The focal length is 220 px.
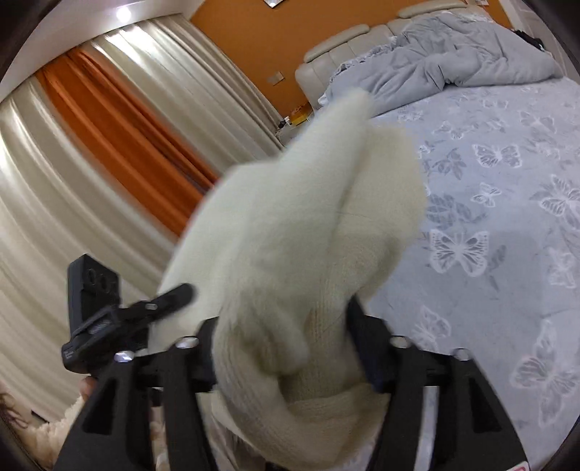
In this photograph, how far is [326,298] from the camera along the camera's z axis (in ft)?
0.336

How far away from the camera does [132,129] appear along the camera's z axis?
3.381ft

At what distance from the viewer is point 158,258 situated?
1.222 meters

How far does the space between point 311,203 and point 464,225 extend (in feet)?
1.146

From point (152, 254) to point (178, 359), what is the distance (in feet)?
4.544

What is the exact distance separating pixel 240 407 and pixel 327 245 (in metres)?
0.084

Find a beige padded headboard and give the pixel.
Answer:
(337, 44)

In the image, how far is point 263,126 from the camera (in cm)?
191.1

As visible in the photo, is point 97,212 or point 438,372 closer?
point 438,372

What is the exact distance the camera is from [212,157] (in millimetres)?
1517

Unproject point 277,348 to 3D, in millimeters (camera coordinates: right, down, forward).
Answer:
(-5, 44, 88)

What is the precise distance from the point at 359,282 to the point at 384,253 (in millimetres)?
23

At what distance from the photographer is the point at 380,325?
0.280 feet

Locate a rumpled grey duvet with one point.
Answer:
(452,62)

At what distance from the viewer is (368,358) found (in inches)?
2.81

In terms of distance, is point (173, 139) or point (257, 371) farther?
point (173, 139)

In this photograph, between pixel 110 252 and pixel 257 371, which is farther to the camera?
pixel 110 252

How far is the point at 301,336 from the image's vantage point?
0.093 m

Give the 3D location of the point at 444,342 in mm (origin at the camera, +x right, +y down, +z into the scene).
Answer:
(202, 129, 223)
